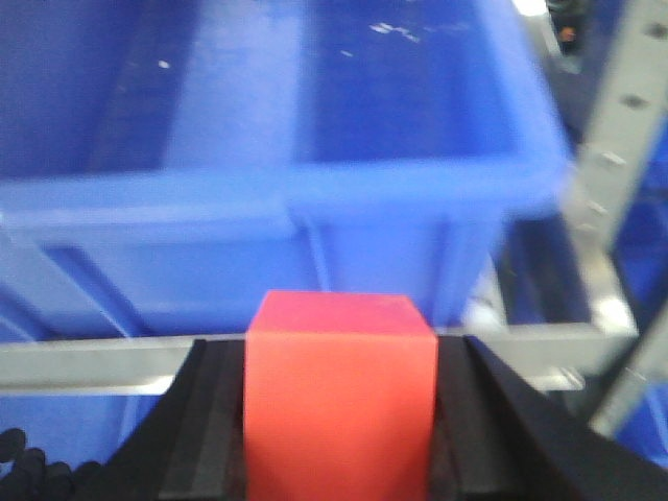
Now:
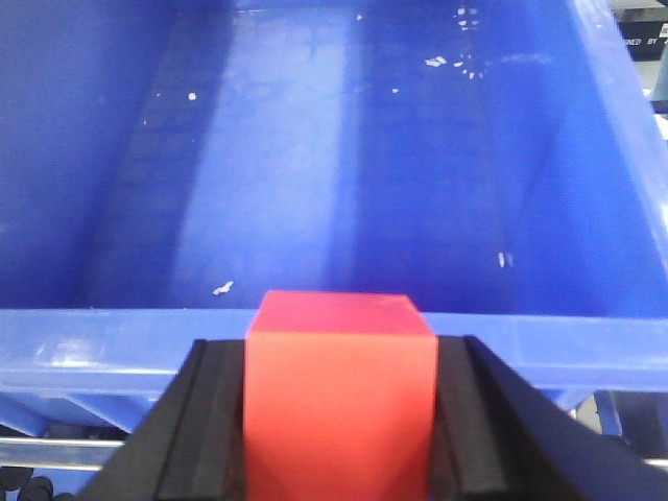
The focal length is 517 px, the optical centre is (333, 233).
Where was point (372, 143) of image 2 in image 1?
[326, 98]
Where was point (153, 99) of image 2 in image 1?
[128, 68]
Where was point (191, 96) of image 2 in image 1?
[162, 64]
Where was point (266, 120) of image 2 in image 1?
[232, 82]
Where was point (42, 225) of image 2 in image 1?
[33, 167]
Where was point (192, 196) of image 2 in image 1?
[166, 148]
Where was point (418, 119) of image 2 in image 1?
[367, 77]
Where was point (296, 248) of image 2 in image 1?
hidden
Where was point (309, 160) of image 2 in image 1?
[270, 114]
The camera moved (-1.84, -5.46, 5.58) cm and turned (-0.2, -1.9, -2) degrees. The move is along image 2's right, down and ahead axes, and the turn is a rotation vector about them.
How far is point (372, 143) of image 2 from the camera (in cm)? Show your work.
Match in image 1: (326, 98)
Lens distortion: small
With the camera's turn undone = (326, 98) rotated by (0.2, 1.9, 2) degrees = (348, 96)
Parallax in y = 96 − 143 = -47 px
Pixels from centre = 96 − 233 = -137 px
Depth = (focal length × move down − pixels from centre × move ahead) / parallax = (517 × (-5.46) − (-137) × 5.58) / (-47) = (-2822.82 − (-764.46)) / (-47) = -2058.36 / (-47) = 43.8 cm
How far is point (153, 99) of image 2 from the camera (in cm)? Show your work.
Match in image 1: (128, 68)
Lens distortion: small
With the camera's turn undone = (128, 68) rotated by (0.2, 1.9, 2) degrees = (153, 61)
Parallax in y = 61 − 99 = -38 px
Pixels from centre = 61 − 233 = -172 px
Depth = (focal length × move down − pixels from centre × move ahead) / parallax = (517 × (-5.46) − (-172) × 5.58) / (-38) = (-2822.82 − (-959.76)) / (-38) = -1863.06 / (-38) = 49.0 cm
